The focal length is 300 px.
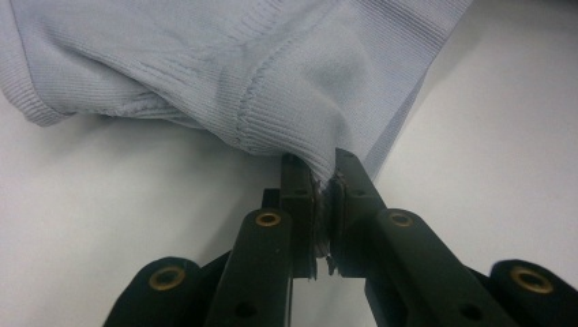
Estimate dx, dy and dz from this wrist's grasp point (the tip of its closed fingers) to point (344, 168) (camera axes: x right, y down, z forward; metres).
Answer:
(0.008, -0.006, -0.017)

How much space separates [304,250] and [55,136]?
14.0 centimetres

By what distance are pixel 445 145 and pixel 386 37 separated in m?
0.061

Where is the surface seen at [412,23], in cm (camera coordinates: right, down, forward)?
(6.0, -6.8, 14.3)

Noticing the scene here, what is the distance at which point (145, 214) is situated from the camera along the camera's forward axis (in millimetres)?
131

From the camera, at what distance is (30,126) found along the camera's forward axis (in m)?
0.146

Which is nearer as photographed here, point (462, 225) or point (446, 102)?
point (462, 225)

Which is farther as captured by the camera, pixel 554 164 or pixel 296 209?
pixel 554 164

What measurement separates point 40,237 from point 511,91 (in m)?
0.244

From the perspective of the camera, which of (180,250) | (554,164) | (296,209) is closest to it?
(296,209)

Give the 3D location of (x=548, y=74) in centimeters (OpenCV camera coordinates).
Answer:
(14.9, -5.1, 16.9)

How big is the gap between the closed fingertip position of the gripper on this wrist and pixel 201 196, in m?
0.055

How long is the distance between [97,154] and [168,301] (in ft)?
0.383

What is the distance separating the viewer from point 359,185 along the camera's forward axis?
8.6 centimetres

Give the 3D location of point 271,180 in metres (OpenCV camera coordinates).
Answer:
(-0.008, 0.008, 0.136)

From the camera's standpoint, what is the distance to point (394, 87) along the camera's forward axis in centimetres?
14.4

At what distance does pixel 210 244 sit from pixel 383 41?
4.81 inches

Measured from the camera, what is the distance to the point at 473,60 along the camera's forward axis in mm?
171

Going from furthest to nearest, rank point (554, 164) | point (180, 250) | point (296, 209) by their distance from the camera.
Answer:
point (554, 164) → point (180, 250) → point (296, 209)

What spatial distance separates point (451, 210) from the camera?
0.136 metres

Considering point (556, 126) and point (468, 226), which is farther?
point (556, 126)

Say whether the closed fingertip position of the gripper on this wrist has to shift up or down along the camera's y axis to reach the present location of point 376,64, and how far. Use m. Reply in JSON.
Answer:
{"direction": "up", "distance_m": 0.055}

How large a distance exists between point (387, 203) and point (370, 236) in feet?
0.221

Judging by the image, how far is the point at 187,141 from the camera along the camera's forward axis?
14.6cm

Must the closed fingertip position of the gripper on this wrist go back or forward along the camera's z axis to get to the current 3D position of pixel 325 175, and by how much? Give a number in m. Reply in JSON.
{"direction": "back", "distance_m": 0.018}

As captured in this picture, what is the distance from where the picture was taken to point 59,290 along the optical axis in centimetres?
11.9

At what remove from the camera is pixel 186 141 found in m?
0.146
